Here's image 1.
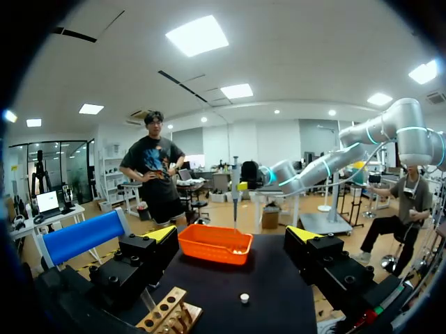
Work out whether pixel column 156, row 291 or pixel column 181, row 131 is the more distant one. pixel column 181, row 131
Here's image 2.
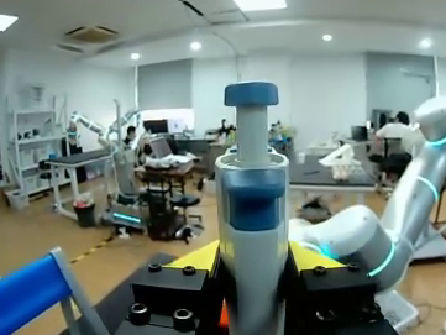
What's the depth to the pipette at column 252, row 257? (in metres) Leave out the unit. 0.08
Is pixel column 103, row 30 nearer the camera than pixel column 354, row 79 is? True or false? true
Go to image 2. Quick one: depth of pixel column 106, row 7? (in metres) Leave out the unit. 2.59
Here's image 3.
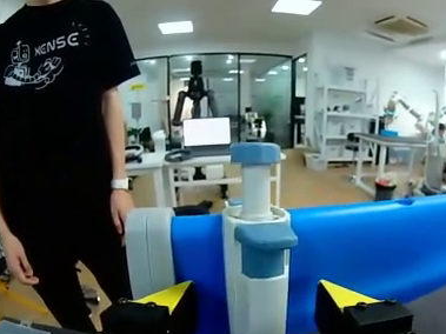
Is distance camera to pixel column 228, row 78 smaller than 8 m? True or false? true
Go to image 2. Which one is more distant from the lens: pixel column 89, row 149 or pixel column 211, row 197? pixel column 89, row 149
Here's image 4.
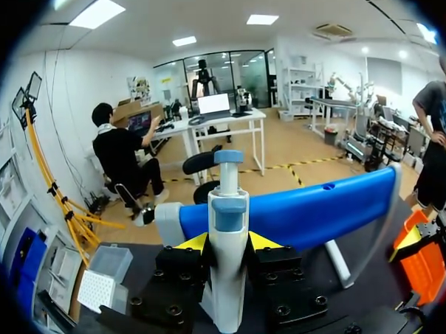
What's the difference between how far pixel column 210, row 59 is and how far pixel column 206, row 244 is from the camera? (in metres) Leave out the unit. 4.33
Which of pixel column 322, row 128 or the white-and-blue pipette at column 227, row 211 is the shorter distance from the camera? white-and-blue pipette at column 227, row 211
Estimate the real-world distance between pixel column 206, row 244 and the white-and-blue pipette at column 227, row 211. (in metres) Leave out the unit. 0.03
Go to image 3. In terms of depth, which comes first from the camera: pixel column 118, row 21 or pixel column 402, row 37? pixel column 118, row 21
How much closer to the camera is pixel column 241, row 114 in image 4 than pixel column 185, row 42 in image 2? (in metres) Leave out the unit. 2.52
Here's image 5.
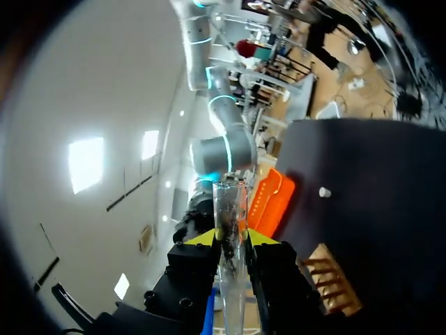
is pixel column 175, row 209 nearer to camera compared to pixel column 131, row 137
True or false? false
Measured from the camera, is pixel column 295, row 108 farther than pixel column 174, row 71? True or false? false
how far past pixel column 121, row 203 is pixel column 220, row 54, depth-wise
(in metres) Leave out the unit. 2.21
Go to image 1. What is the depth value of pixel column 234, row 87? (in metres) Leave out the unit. 2.61
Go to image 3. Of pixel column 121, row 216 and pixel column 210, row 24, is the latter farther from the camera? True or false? true
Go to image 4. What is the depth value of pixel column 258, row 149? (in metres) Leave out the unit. 2.58
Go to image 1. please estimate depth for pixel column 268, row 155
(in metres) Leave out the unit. 5.13
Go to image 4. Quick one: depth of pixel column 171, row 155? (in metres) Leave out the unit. 2.82
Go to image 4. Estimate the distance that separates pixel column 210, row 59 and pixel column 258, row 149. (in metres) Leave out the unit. 3.98
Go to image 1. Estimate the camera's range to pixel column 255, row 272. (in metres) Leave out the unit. 0.43
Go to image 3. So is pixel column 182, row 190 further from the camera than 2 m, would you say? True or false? true
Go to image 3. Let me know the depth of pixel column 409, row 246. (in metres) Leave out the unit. 0.11
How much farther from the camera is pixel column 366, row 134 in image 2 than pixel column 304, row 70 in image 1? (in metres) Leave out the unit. 2.67
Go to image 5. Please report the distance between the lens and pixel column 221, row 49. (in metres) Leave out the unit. 4.32
